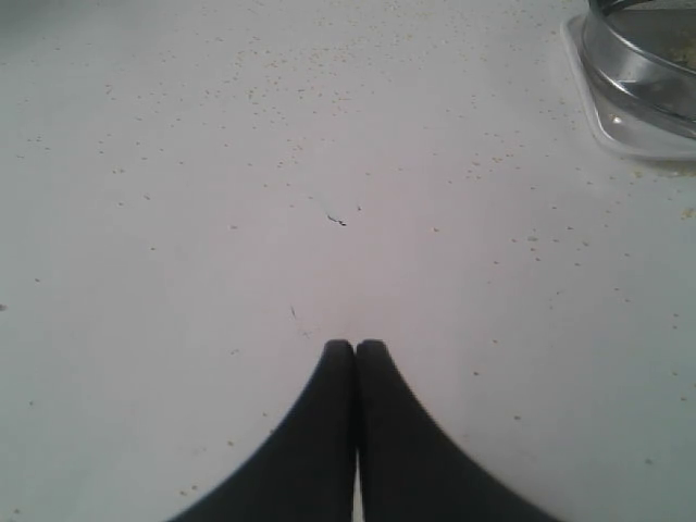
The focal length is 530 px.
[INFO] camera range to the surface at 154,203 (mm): 344
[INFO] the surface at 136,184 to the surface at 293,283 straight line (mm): 143
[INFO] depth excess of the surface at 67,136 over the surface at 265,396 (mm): 157
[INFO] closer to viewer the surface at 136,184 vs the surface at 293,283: surface at 293,283
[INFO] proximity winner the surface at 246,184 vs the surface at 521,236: surface at 521,236
